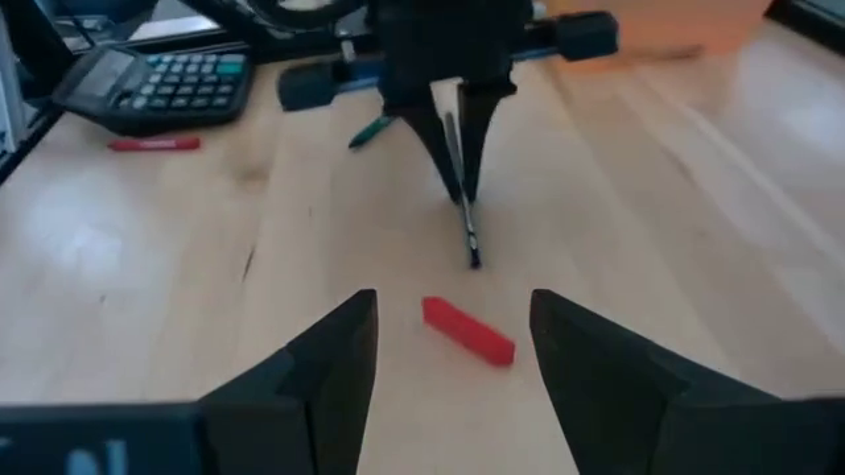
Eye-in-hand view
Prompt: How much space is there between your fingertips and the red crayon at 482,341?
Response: approximately 10.0cm

